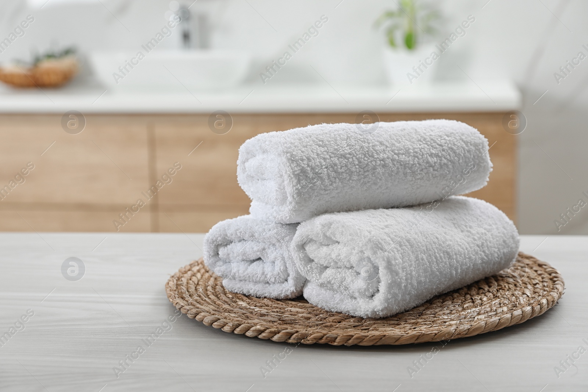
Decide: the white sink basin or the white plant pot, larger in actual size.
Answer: the white sink basin
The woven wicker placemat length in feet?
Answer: around 1.3 ft
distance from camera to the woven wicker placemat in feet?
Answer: around 3.0 ft
